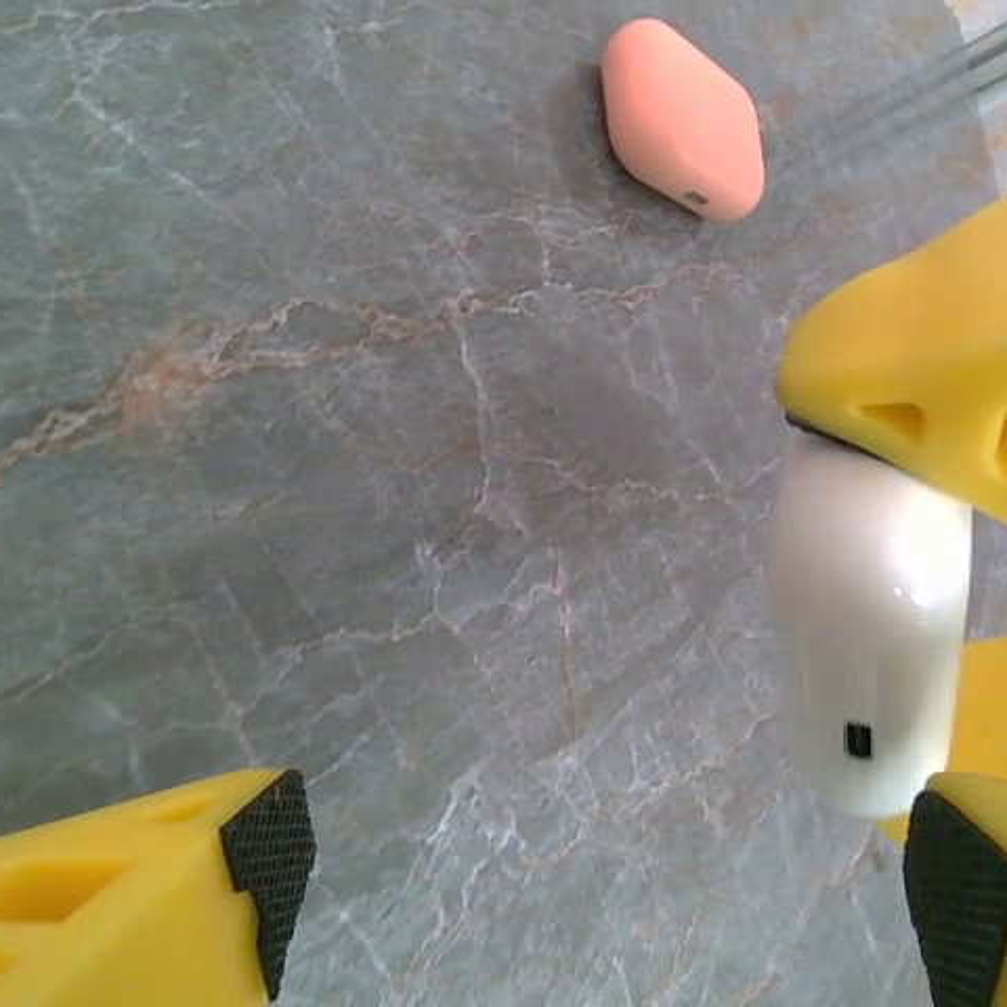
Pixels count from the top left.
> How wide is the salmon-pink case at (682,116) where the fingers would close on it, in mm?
Best guess: 60 millimetres.
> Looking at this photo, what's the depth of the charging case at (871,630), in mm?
I'd estimate 82 millimetres.
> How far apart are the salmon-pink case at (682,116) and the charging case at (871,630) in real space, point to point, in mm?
180 millimetres
